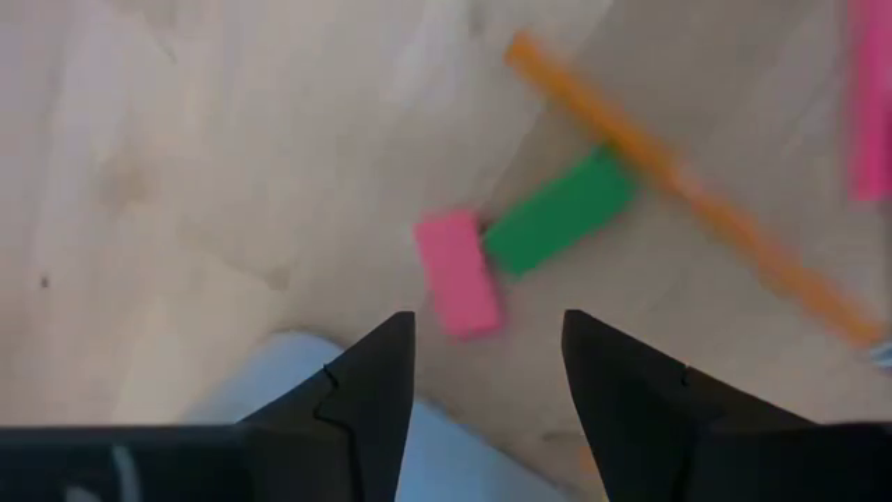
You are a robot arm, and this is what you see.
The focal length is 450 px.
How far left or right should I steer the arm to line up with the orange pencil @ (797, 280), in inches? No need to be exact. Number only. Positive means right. +4
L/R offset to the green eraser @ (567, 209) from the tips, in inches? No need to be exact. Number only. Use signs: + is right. +1
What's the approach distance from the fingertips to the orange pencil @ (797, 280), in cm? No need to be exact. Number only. 4
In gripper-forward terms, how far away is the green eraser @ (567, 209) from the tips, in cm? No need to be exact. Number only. 4
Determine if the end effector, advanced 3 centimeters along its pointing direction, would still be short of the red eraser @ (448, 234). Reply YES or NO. YES
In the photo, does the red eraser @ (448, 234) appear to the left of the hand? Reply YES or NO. YES
